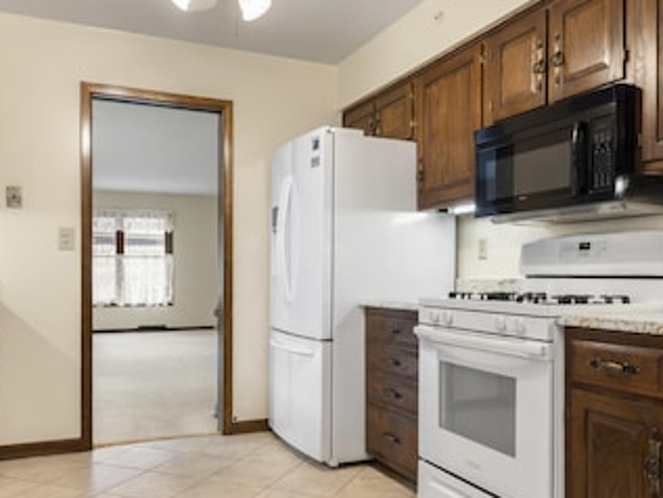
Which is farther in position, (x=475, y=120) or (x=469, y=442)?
(x=475, y=120)

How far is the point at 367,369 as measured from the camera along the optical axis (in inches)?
129

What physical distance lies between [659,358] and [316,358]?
1882 mm

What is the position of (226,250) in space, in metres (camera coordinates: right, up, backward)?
(-0.64, -0.01, -3.94)

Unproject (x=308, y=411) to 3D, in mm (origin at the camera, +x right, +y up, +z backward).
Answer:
(-120, -863, -3329)

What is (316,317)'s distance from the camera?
3273 millimetres

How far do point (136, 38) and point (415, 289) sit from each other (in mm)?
2183

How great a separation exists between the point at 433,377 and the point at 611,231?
0.92m

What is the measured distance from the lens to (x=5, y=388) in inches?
135

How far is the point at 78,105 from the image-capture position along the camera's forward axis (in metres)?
3.66

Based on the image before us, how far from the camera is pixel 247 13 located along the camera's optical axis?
2612 millimetres

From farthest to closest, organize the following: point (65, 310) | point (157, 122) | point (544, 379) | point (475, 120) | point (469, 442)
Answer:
point (157, 122)
point (65, 310)
point (475, 120)
point (469, 442)
point (544, 379)

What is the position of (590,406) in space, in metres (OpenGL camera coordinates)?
(0.79, -0.48, -1.89)

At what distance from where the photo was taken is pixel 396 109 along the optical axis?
3699 millimetres

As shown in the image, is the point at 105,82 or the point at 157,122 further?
the point at 157,122

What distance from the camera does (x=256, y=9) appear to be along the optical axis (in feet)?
8.56

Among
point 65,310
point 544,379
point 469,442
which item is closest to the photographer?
point 544,379

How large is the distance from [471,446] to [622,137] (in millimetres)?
1211

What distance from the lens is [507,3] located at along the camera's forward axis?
2.73 meters

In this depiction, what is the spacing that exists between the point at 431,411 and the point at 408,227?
1.17 meters

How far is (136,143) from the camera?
675 cm

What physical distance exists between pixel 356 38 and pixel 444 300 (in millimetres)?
1989

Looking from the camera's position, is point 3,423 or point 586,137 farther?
point 3,423
